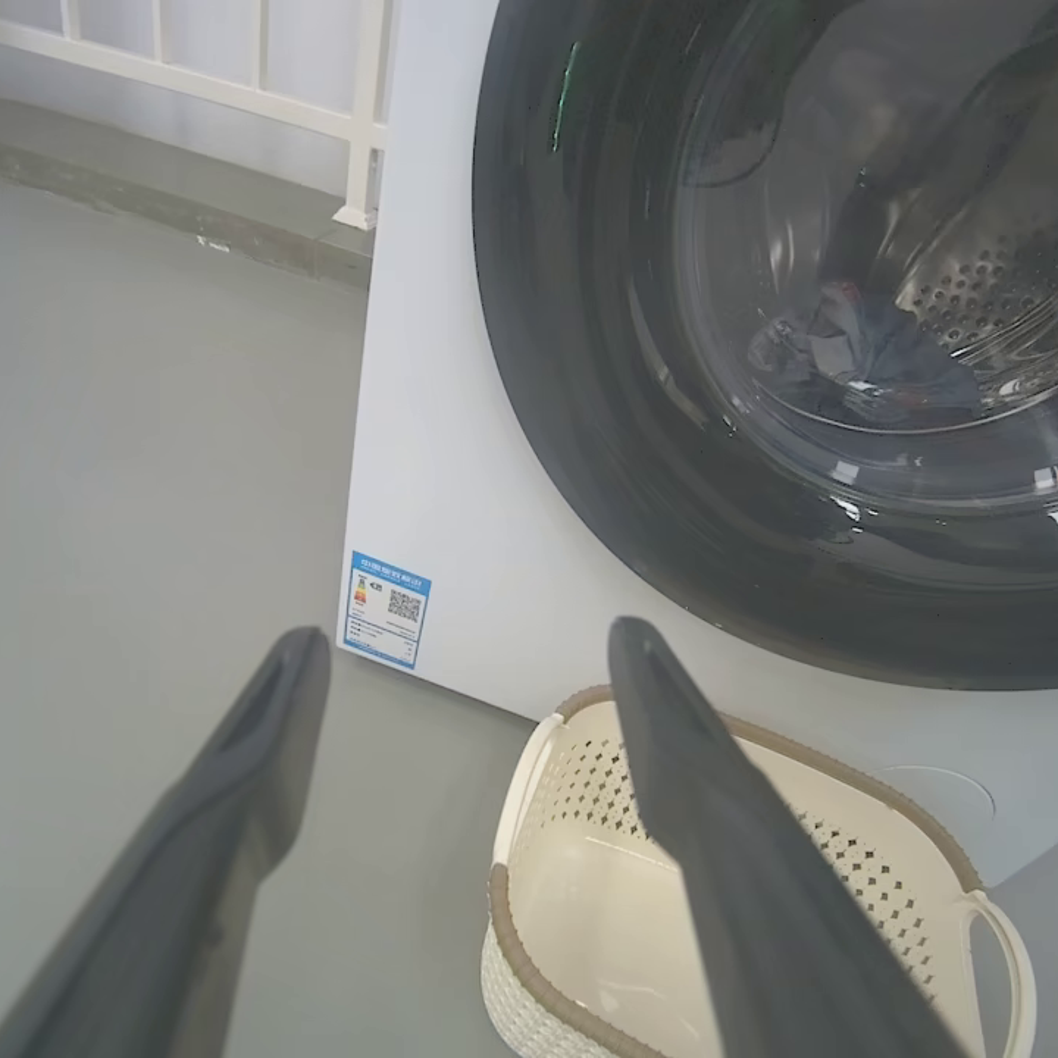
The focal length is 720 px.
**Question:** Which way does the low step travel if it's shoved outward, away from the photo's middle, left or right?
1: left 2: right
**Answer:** 1

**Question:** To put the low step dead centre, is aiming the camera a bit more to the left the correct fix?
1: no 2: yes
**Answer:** 2

